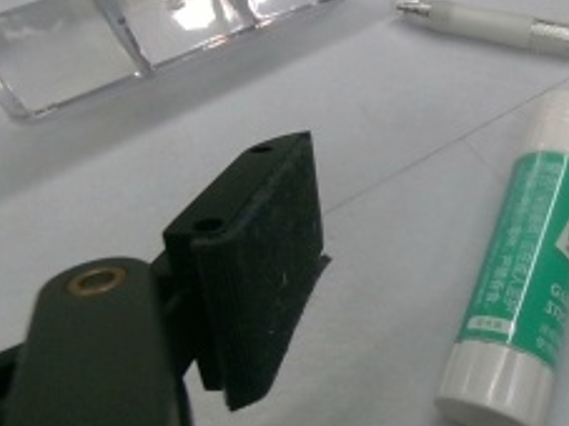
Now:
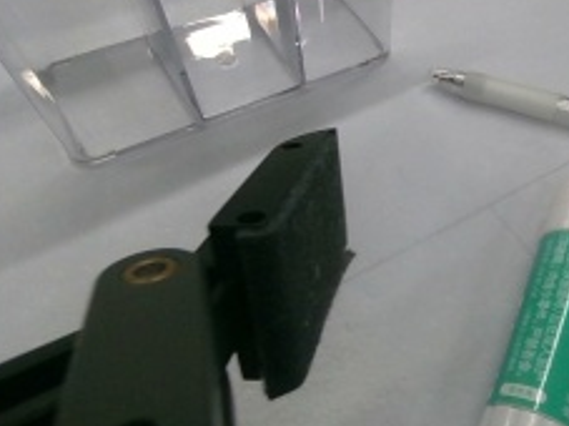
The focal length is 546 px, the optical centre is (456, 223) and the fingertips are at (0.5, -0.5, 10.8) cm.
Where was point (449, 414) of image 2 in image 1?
[418, 357]
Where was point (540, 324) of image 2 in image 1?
[510, 252]
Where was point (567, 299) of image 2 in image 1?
[543, 225]
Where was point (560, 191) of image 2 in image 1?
[534, 114]
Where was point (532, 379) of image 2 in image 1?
[501, 310]
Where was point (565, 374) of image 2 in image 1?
[539, 304]
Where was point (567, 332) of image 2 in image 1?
[542, 259]
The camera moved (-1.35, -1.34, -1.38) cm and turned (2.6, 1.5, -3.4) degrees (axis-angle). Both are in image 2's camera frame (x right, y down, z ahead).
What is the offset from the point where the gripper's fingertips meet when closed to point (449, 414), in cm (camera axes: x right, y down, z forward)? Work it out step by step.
In image 1: (418, 357)
Lens distortion: small
With the camera's turn undone = (418, 357) rotated by (-2.6, -1.5, 3.4) degrees = (394, 381)
Disparity in x = 394 - 449 = -55 px
Pixels from centre = 394 - 456 = -62 px
Depth = (focal length × move right - pixels from centre × move ahead) / disparity = (546 × (-1.35) - (-62) × (-1.38)) / (-55) = (-737.1 - 85.56) / (-55) = -822.66 / (-55) = 15.0 cm
Right of the camera = (x - centre x) × depth / focal length = (449 - 456) × 15.0 / 546 = -0.2 cm
Down from the camera = (y - centre y) × depth / focal length = (414 - 223) × 15.0 / 546 = 5.2 cm
Offset = (right, down, depth) - fingertips = (-0.2, 5.2, 15.0) - (0.5, -0.5, 10.8) = (-0.7, 5.7, 4.2) cm
Is that point where the fingertips would close? no
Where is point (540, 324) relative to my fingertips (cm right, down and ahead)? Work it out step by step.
In image 1: (510, 252)
Lens distortion: small
With the camera's turn undone = (510, 252) rotated by (-2.6, -1.5, 3.4) degrees = (493, 280)
Disparity in x = 493 - 540 = -47 px
Pixels from centre = 493 - 456 = 37 px
Depth = (focal length × move right - pixels from centre × move ahead) / disparity = (546 × (-1.35) - 37 × (-1.38)) / (-47) = (-737.1 - (-51.06)) / (-47) = -686.04 / (-47) = 14.6 cm
Right of the camera = (x - centre x) × depth / focal length = (540 - 456) × 14.6 / 546 = 2.2 cm
Down from the camera = (y - centre y) × depth / focal length = (324 - 223) × 14.6 / 546 = 2.7 cm
Offset = (right, down, depth) - fingertips = (2.2, 2.7, 14.6) - (0.5, -0.5, 10.8) = (1.7, 3.2, 3.8) cm
Is that point where the fingertips would close? no
